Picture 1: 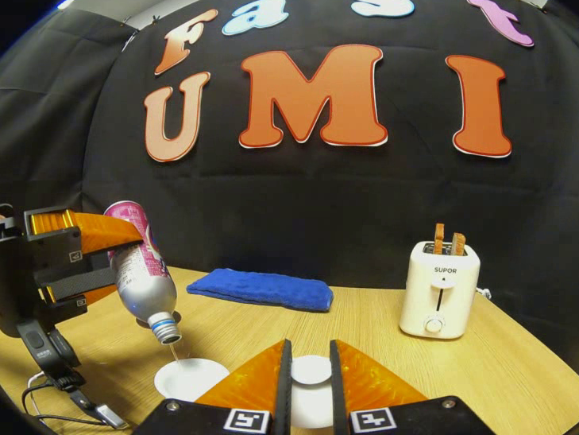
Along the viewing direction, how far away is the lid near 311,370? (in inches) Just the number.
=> 4.3
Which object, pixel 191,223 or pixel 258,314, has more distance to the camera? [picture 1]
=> pixel 191,223
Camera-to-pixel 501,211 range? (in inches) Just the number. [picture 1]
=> 16.8
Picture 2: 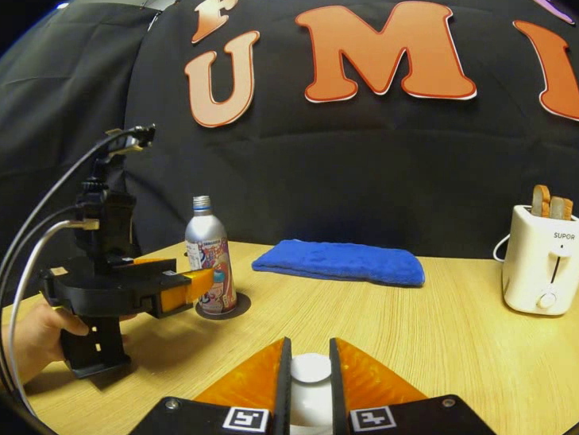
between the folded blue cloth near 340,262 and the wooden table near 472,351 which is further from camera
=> folded blue cloth
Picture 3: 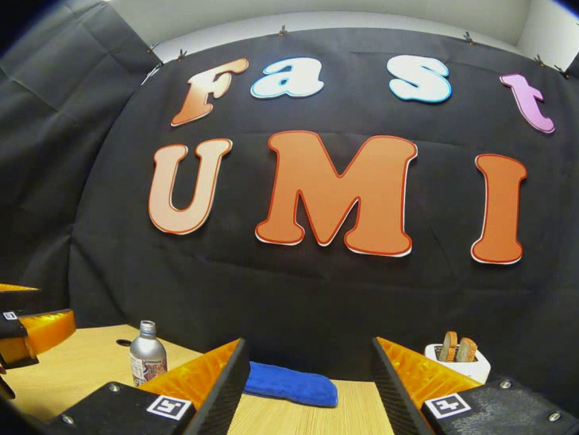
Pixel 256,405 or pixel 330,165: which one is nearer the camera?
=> pixel 256,405
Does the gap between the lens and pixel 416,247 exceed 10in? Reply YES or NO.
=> YES
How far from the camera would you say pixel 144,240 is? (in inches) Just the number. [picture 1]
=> 9.7
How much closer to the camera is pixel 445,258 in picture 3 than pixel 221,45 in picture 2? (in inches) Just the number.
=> 5.6
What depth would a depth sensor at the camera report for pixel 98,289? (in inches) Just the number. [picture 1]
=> 8.5
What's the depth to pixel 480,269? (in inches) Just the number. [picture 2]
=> 16.5
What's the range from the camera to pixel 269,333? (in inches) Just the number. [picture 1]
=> 16.5
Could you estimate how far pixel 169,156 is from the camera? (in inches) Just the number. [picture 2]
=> 33.1
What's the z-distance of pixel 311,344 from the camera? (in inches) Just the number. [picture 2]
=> 11.3
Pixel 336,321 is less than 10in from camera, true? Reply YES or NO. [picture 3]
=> NO
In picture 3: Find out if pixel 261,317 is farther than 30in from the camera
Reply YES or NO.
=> NO
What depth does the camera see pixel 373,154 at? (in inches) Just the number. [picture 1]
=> 21.2
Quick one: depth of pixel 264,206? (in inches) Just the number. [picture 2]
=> 27.8
